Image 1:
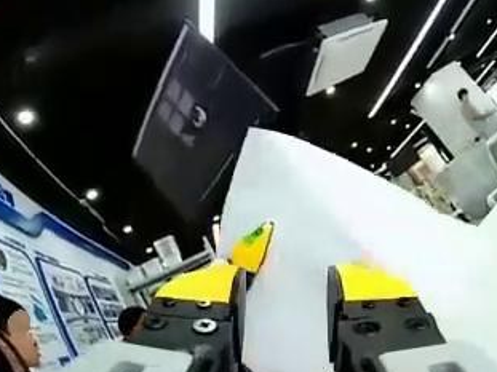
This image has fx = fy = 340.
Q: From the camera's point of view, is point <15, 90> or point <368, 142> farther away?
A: point <368, 142>
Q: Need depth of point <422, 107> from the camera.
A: approx. 5.42 m
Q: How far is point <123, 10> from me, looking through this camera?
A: approx. 2.14 m
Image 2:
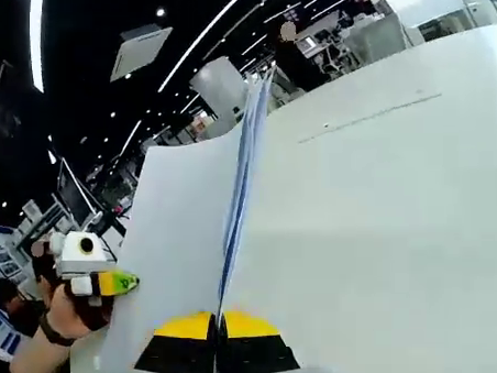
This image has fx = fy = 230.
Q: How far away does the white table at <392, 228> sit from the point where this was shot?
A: approx. 0.15 m
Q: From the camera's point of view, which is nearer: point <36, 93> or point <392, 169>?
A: point <392, 169>
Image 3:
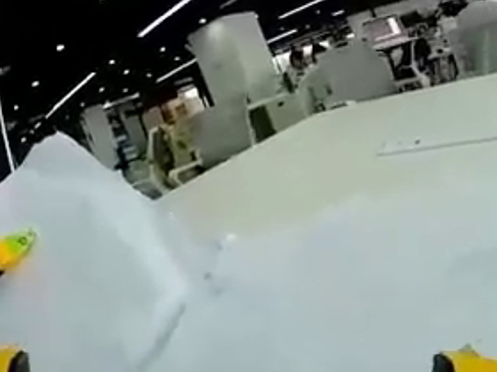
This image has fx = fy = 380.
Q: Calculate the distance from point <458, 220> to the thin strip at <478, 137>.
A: approx. 0.22 m
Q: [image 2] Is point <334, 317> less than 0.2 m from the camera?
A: yes
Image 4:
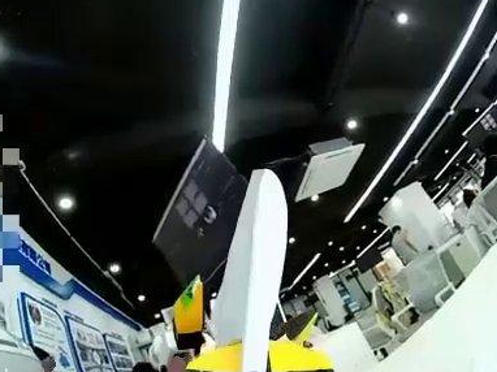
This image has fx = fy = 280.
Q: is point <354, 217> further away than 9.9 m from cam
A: no
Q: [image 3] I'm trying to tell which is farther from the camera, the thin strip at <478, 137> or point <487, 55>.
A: point <487, 55>
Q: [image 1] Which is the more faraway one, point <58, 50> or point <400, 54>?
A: point <400, 54>
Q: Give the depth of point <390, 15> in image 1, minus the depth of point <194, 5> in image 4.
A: 1.64 m
